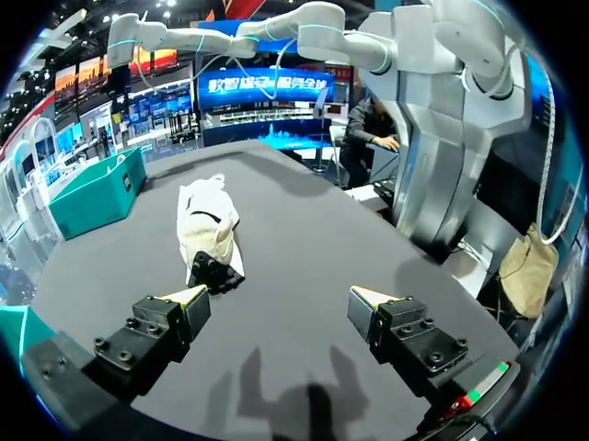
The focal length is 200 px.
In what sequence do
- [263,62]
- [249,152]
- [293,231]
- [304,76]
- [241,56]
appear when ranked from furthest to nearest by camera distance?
1. [263,62]
2. [304,76]
3. [249,152]
4. [241,56]
5. [293,231]

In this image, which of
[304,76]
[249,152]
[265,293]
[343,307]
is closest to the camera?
[343,307]

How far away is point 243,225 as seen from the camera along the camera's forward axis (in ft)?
1.295

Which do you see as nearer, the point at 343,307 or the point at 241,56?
the point at 343,307

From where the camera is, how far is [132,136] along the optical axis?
4.110m

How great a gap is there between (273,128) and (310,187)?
2.225m

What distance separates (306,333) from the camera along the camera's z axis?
0.212 metres

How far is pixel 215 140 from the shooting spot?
7.244 feet

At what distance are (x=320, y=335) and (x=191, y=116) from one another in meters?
6.203

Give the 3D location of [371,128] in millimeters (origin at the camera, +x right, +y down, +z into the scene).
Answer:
(673, -750, 1363)

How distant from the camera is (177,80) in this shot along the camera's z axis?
382.9 cm

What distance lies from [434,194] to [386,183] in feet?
1.894

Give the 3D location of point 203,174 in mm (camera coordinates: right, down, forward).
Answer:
(-302, -163, 634)

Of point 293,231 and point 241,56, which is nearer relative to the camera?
point 293,231

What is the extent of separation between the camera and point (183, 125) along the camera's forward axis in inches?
185.70

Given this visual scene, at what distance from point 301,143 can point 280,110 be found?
0.582 metres

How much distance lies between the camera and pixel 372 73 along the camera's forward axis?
18.90 inches

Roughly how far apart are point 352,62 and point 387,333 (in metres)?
0.629

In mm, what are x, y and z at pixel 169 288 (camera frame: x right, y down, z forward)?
(-191, 109, 256)

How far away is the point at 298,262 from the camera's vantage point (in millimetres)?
315

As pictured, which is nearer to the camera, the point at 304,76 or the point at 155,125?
the point at 304,76

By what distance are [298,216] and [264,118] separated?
2.453 m

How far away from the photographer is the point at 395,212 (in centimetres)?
74.7
